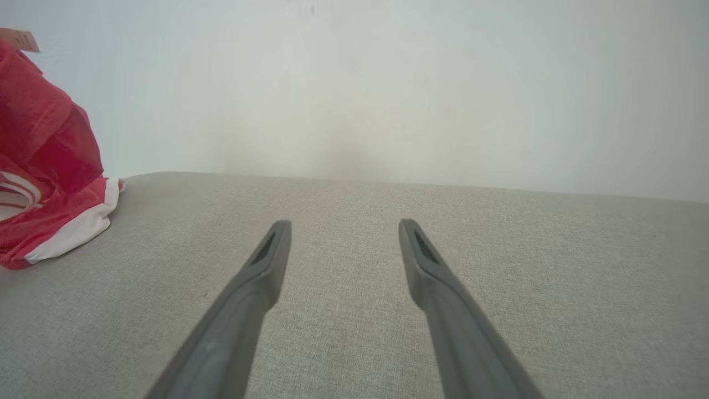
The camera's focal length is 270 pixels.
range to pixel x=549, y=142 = 448 mm
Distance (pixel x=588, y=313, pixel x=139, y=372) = 321 mm
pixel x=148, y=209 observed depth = 379 mm
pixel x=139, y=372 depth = 184 mm
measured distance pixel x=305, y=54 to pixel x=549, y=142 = 449 mm
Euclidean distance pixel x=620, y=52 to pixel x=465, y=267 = 407 mm
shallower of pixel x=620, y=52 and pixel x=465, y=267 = pixel x=465, y=267
